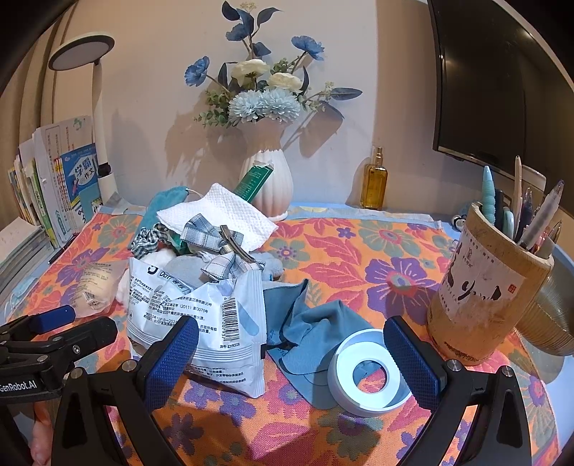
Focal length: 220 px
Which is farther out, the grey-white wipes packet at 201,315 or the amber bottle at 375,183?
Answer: Of the grey-white wipes packet at 201,315 and the amber bottle at 375,183, the more distant from the viewpoint is the amber bottle.
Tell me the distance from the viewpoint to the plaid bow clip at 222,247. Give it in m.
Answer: The distance from the camera to the plaid bow clip at 222,247 comes out to 0.191m.
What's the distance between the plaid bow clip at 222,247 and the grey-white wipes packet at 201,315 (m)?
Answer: From the plaid bow clip at 222,247 to the grey-white wipes packet at 201,315 it is 0.083m.
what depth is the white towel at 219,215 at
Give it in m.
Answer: The range from the camera to the white towel at 219,215 is 0.242m.
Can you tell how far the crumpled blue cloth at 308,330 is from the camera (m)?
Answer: The crumpled blue cloth at 308,330 is at a depth of 0.174m.
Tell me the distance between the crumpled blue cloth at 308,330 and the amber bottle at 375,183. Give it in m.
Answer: The 3D distance between the crumpled blue cloth at 308,330 and the amber bottle at 375,183 comes to 0.346m.
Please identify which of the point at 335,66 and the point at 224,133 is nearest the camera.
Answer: Between the point at 335,66 and the point at 224,133, the lens is nearest to the point at 335,66.
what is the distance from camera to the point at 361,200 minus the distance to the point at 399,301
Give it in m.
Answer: Behind the point at 399,301, at a greater camera distance, sits the point at 361,200, by 0.244m.
